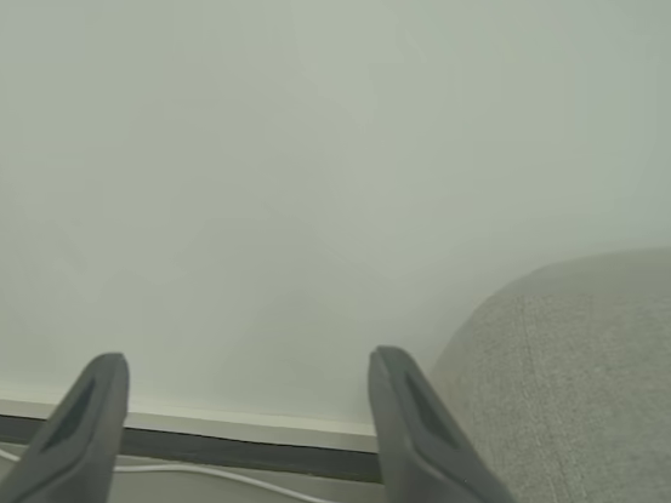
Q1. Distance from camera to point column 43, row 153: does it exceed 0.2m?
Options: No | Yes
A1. Yes

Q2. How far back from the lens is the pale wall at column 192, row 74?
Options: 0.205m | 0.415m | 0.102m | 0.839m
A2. 0.415m

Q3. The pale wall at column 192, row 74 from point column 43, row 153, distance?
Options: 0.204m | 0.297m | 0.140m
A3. 0.140m

